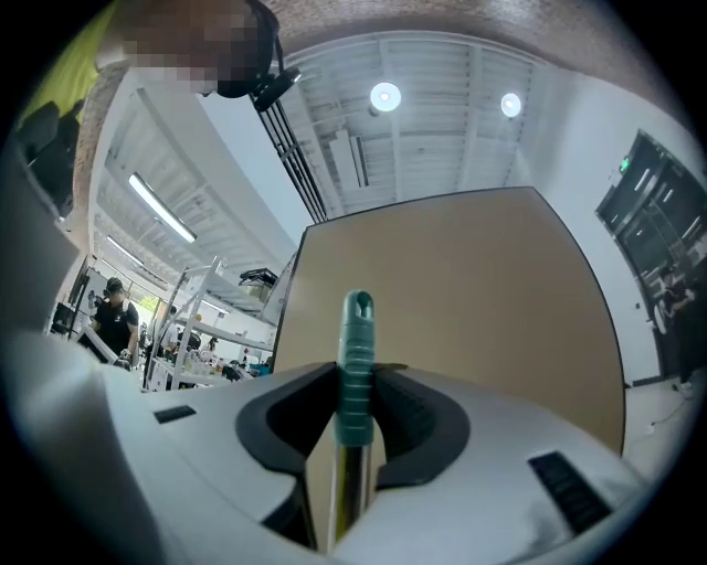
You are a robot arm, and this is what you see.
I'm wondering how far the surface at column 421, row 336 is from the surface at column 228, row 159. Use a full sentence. The distance of the surface at column 228, row 159 from the surface at column 421, row 336 is about 169.4 cm.
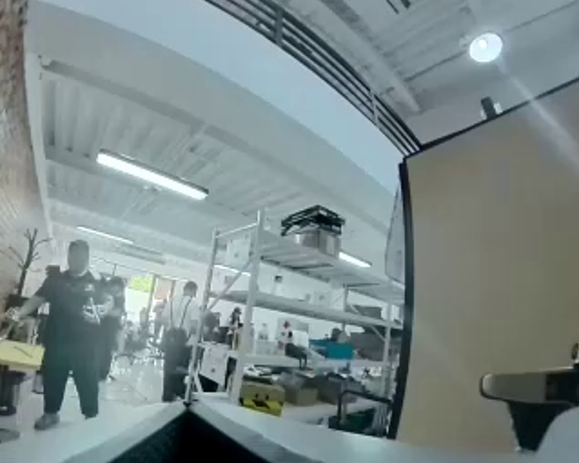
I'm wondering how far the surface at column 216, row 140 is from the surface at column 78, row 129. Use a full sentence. The distance of the surface at column 78, row 129 from the surface at column 216, row 140 is about 151.3 cm.
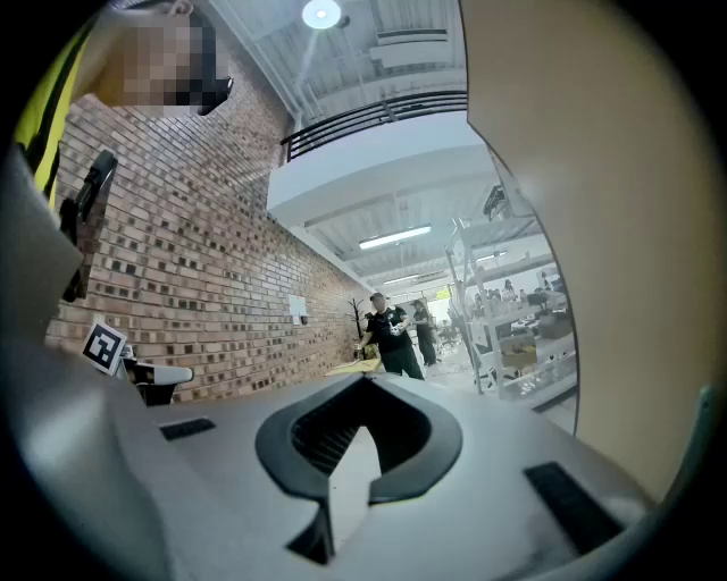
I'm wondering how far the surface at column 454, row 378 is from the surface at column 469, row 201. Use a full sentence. The distance of the surface at column 469, row 201 from the surface at column 454, row 378 is about 316.6 cm.
